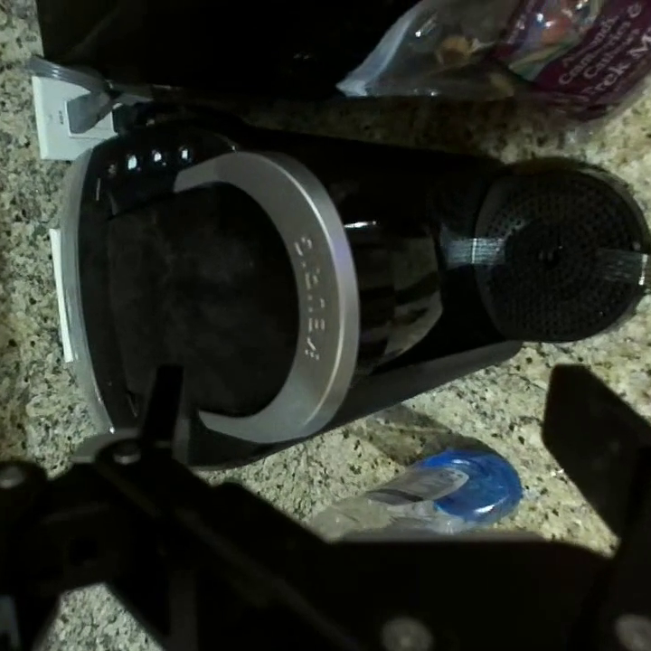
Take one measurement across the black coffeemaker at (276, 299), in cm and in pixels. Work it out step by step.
Actual size ~ 35.4 cm
Opposite edges: (63, 271), (574, 339)
Size in pixels = sqrt((574 - 63)**2 + (339 - 271)**2) = 516 px
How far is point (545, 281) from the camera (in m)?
0.471
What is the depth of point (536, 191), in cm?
47.1
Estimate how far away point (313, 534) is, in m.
0.089
